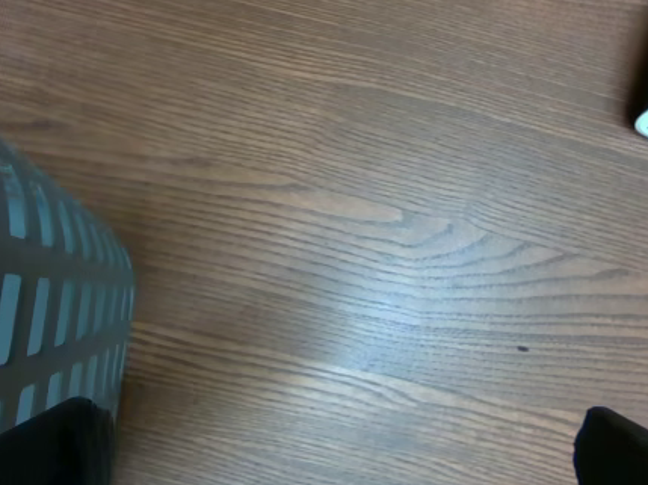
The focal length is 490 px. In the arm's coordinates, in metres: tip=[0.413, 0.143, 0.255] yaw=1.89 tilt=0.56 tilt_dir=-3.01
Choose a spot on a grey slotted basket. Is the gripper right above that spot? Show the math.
Grey slotted basket: pixel (55, 339)
Spot straight below the gripper: (295, 337)
Error right in the picture ≈ -0.099 m
Error up in the picture ≈ 0.010 m
Picture right, in the arm's axes = (cos(yaw), sin(yaw)) = (cos(1.89), sin(1.89)) = (-0.314, 0.949)
Picture up, in the arm's axes = (-sin(yaw), cos(yaw)) = (-0.949, -0.314)
Move = error right × picture right + error up × picture up = -0.099 × (-0.314, 0.949) + 0.010 × (-0.949, -0.314) = (0.022, -0.097) m
Target = tip + move = (0.413, 0.143) + (0.022, -0.097) = (0.435, 0.046) m
Distance to move = √(0.022² + (-0.097)²) = 0.099 m
Lined up (within 0.02 m)? 0.099 ≥ 0.02, so no
